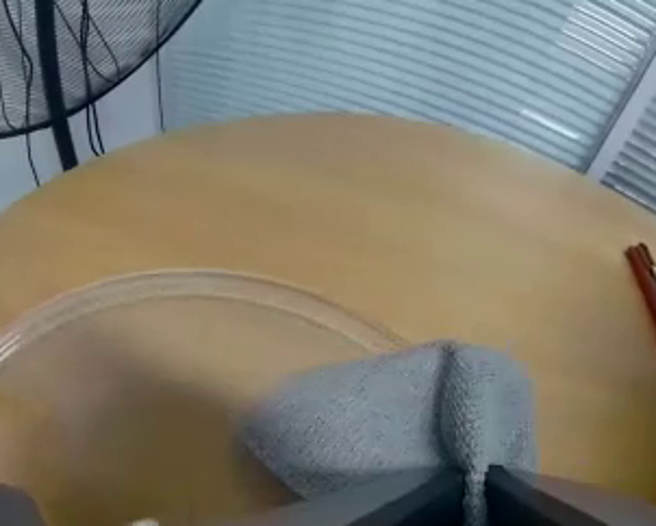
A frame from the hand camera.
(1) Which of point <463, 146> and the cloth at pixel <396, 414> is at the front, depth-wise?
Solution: The cloth at pixel <396, 414>.
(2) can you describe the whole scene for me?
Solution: a gripper is holding a grey cloth over a light wood-coloured table with a rounded edge. a large clear round object sits on the table, and part of something reddish-brown shows at the right edge. behind the table there are window blinds, a black mesh object and some dangling dark cables.
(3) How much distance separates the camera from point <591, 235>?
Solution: 250 mm.
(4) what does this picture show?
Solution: a gripper pinching a grey cloth above a table with a clear round object on it, with blinds in the background.
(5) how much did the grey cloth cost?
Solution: can't tell from the photo
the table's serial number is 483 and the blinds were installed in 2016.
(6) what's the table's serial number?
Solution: 483
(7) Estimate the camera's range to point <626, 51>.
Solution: 329 mm.
